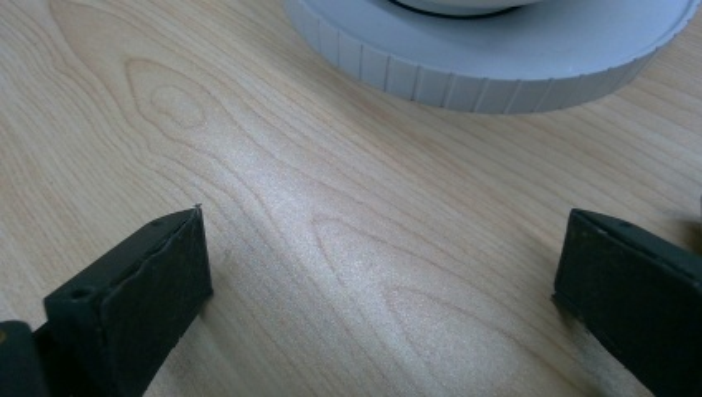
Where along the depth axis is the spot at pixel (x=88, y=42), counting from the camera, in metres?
0.139 metres

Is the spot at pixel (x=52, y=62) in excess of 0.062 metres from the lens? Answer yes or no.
yes

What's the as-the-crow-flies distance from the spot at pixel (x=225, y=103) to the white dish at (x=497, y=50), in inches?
3.6 inches

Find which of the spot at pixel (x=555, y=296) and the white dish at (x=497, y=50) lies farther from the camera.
the white dish at (x=497, y=50)

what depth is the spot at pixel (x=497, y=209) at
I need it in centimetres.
10.5 centimetres

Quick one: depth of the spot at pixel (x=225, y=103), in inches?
4.9 inches

